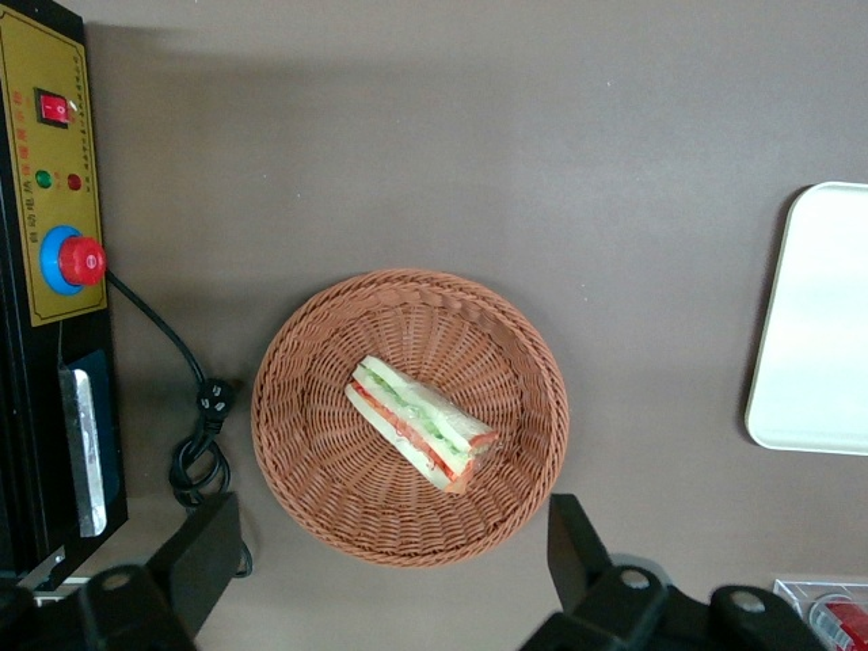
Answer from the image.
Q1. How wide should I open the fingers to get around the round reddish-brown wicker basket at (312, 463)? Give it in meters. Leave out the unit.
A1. 0.293

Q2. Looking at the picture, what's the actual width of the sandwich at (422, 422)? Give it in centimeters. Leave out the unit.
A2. 5.8

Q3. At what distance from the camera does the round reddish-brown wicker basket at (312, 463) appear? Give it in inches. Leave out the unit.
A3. 21.0

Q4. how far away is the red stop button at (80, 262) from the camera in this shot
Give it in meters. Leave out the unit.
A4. 0.433

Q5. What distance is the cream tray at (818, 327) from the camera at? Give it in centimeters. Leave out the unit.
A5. 51.6

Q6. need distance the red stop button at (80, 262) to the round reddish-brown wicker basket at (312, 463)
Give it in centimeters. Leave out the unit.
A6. 27.3

